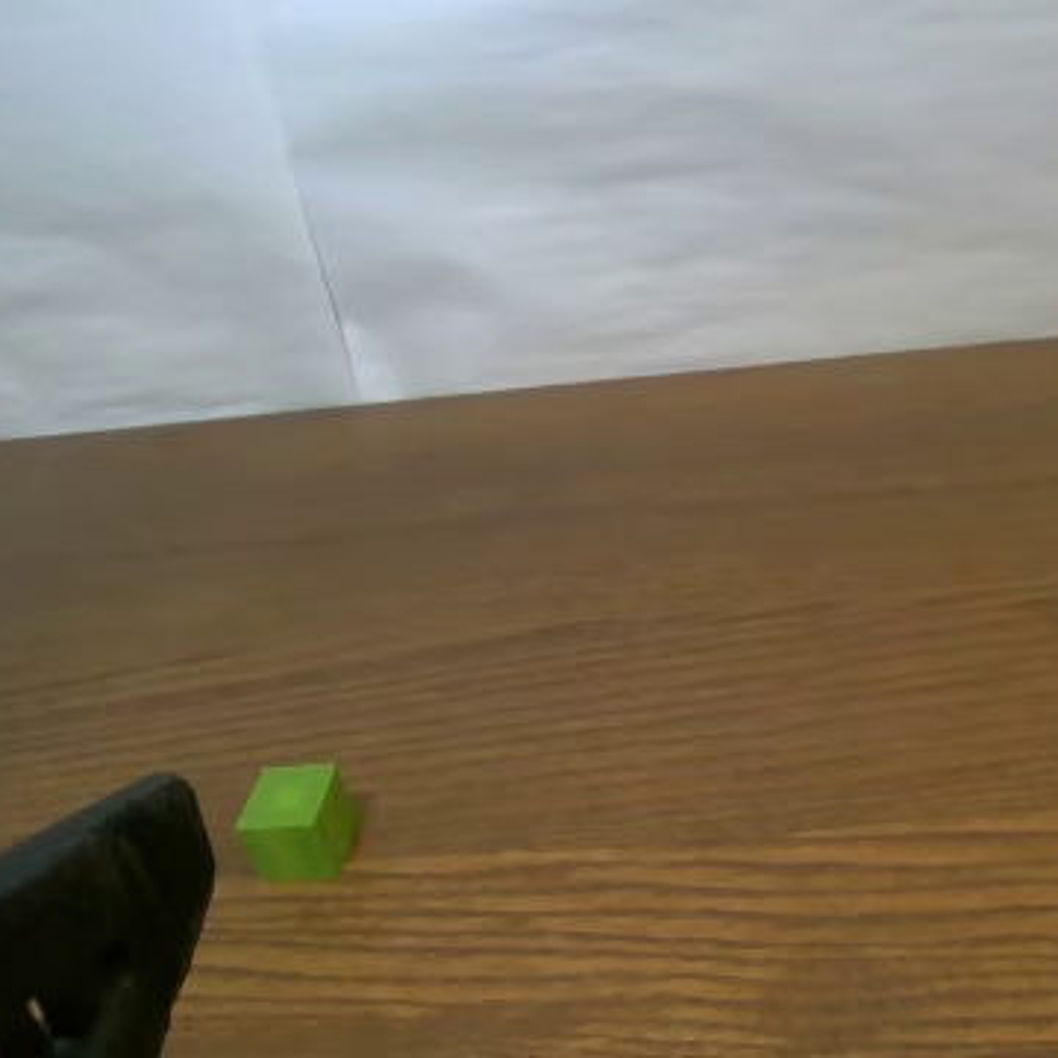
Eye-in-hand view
**Judging by the image, how wide do you think the green cube is, in cm?**
3.8

